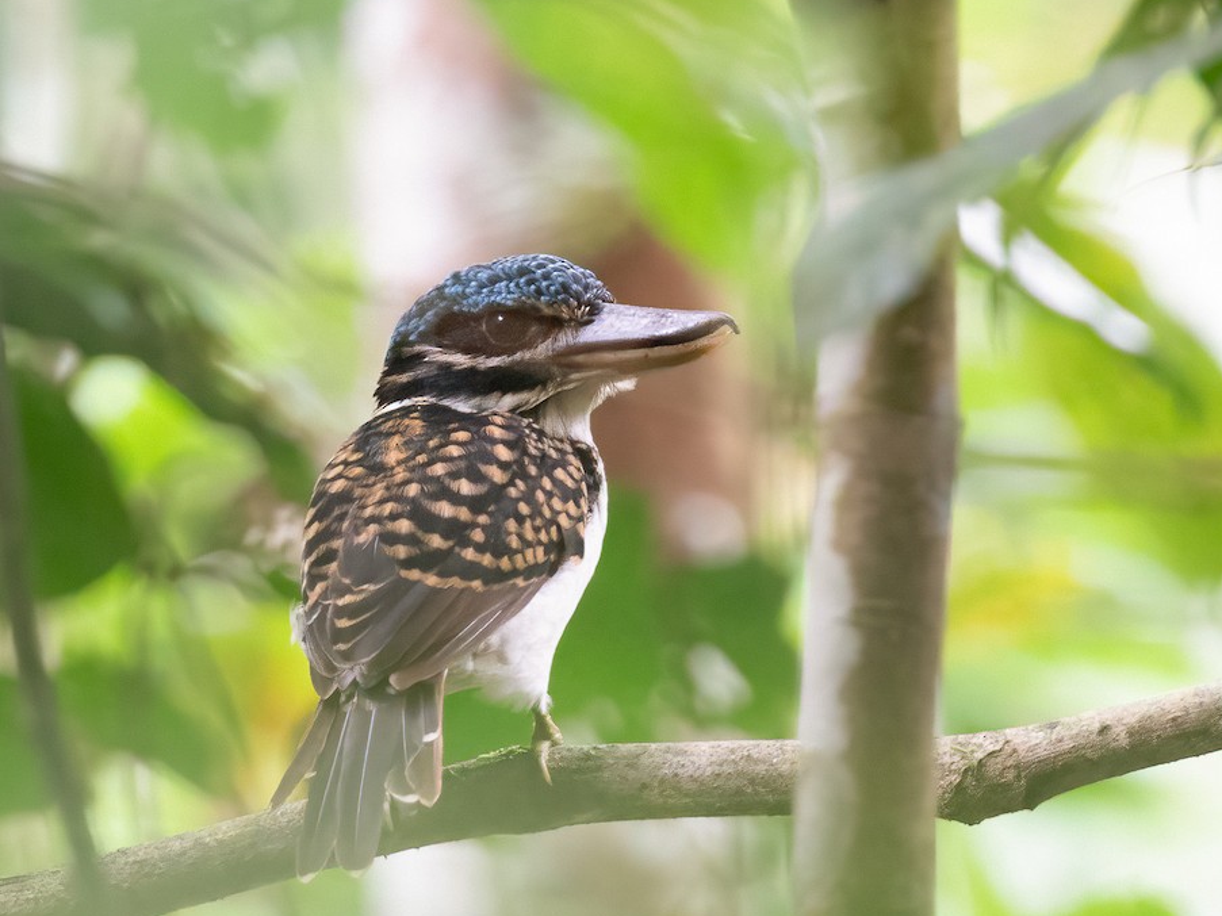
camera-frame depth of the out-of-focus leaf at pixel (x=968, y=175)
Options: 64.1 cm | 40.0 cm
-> 64.1 cm
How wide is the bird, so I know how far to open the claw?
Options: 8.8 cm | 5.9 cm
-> 8.8 cm
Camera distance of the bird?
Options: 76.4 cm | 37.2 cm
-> 76.4 cm
